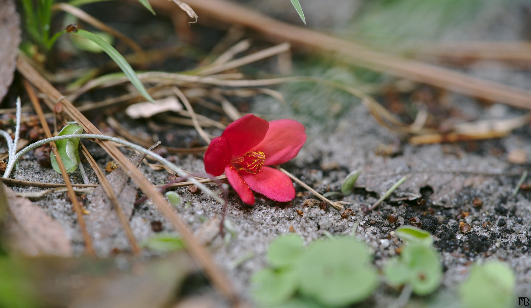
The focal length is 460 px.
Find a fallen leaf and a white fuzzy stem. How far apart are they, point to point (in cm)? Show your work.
Fallen leaf: at (107, 213), depth ≈ 11.3 cm
White fuzzy stem: at (17, 127), depth ≈ 12.7 cm
Offset across the image ≈ 3.7 cm
Depth offset = 12.7 − 11.3 = 1.4 cm
Total distance = √(offset across the image² + depth offset²) = √(3.7² + 1.4²) = 4.0 cm
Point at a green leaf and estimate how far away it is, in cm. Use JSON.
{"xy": [118, 61], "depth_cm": 12.2}
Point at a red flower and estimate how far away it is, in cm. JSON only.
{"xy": [255, 154], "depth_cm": 12.9}
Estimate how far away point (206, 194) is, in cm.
12.8
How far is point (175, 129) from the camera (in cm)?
15.8
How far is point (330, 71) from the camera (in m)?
0.191
